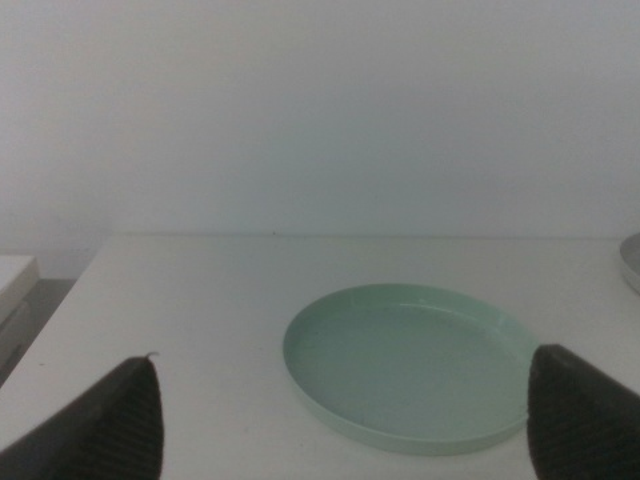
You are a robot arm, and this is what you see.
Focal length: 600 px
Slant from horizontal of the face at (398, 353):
1 degree
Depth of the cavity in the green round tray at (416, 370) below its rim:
15 millimeters
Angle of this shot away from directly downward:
65 degrees
